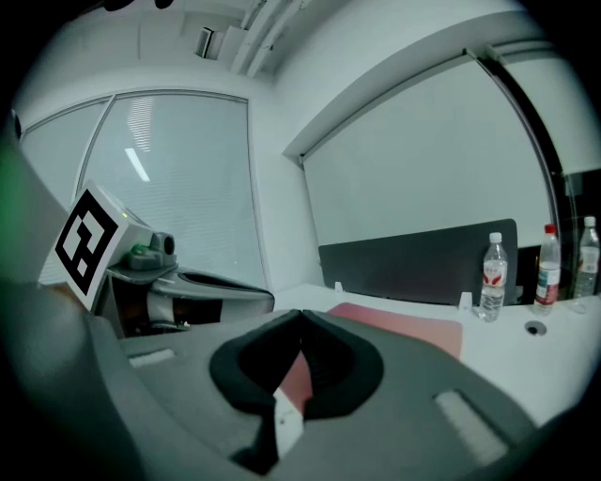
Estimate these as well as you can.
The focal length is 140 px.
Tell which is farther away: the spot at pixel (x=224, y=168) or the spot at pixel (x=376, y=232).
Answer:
spot at pixel (x=224, y=168)
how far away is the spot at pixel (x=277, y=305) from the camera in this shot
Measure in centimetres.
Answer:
66.8
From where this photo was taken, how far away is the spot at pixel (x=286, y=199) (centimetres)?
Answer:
100.5
